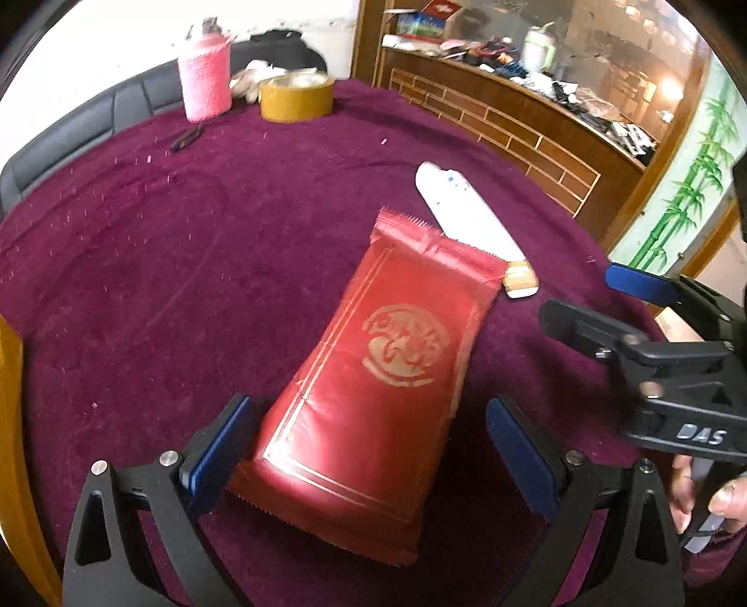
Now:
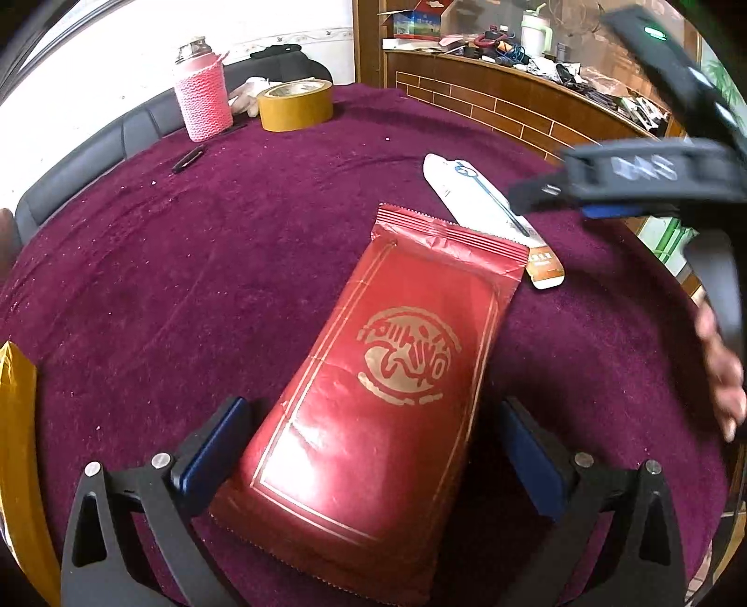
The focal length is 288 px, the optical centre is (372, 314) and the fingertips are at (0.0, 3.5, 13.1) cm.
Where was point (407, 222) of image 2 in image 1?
[403, 228]
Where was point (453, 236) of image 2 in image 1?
[443, 246]
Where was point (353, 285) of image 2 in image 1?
[358, 281]
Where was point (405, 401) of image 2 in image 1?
[402, 383]
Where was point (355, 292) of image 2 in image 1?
[360, 288]
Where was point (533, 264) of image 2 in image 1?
[508, 276]
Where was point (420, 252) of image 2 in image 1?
[415, 257]
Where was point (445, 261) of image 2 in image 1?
[436, 267]
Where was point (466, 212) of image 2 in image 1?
[453, 222]
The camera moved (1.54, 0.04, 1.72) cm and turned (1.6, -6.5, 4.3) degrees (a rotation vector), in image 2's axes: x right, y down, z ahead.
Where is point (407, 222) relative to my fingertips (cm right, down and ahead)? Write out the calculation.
In image 1: (403, 228)
Lens distortion: small
Corrected for the turn = (403, 228) rotated by (-1.6, 6.5, -4.3) degrees = (430, 232)
Shift in x = 430 - 407 = 23 px
Pixels from centre = 430 - 372 = 58 px
Depth = (focal length * move right - pixels from centre * move ahead) / shift = (288 * 1.54 - 58 * 1.72) / 23 = (443.52 - 99.76) / 23 = 343.76 / 23 = 14.9 cm
Right of the camera: about 1.9 cm
Down from the camera: about -5.0 cm
Offset = (right, down, depth) - fingertips = (1.9, -5.0, 14.9) - (0.0, 3.5, 13.1) = (1.9, -8.5, 1.8) cm
Would closing now pinch that exact spot? no
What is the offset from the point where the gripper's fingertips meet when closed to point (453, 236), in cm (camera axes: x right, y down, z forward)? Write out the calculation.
In image 1: (443, 246)
Lens distortion: small
Corrected for the turn = (443, 246) rotated by (-1.6, 6.5, -4.3) degrees = (473, 246)
Shift in x = 473 - 453 = 20 px
Pixels from centre = 473 - 372 = 101 px
Depth = (focal length * move right - pixels from centre * move ahead) / shift = (288 * 1.54 - 101 * 1.72) / 20 = (443.52 - 173.72) / 20 = 269.8 / 20 = 13.5 cm
Right of the camera: about 4.0 cm
Down from the camera: about -3.8 cm
Offset = (right, down, depth) - fingertips = (4.0, -3.8, 13.5) - (0.0, 3.5, 13.1) = (4.0, -7.3, 0.4) cm
Would closing now pinch that exact spot? no
